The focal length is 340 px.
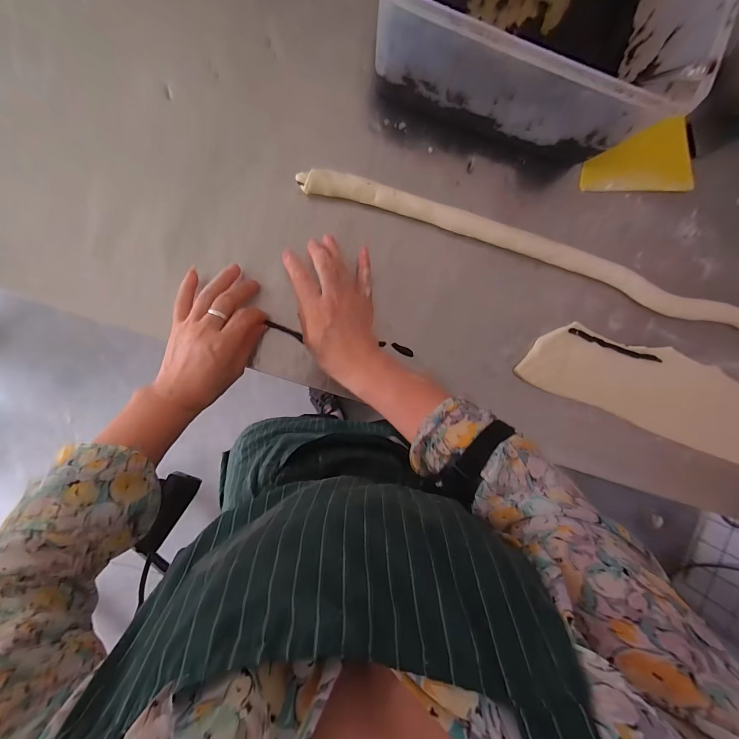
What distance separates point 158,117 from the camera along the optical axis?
1.223 ft

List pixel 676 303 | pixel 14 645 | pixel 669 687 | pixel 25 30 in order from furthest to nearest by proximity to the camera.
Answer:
pixel 676 303
pixel 25 30
pixel 14 645
pixel 669 687

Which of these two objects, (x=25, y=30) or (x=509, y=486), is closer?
(x=509, y=486)

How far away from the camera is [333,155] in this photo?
15.88 inches

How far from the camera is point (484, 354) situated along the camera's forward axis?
43.9cm

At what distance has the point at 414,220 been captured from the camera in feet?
1.365

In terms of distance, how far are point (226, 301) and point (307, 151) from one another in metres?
0.206

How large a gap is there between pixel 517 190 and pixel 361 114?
218 mm

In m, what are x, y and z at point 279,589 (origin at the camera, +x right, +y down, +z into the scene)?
(-0.043, 0.106, 0.164)

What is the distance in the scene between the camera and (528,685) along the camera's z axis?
137mm

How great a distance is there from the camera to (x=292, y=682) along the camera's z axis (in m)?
0.150

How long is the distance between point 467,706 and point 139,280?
0.452 m

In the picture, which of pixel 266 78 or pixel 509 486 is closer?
pixel 509 486

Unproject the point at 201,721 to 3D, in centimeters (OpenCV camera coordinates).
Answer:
(-6.4, 13.4, 13.0)

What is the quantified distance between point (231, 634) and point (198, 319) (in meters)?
0.275

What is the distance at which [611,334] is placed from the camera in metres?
0.473

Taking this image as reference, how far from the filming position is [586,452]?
0.494m

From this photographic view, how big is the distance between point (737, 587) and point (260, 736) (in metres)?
2.247

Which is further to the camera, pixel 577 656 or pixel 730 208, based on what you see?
pixel 730 208

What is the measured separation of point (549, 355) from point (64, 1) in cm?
66.6

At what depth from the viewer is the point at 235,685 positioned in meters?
0.137

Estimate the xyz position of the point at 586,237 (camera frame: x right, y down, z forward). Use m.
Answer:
(0.293, -0.178, 0.461)

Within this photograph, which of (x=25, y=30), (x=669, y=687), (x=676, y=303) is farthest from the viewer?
(x=676, y=303)
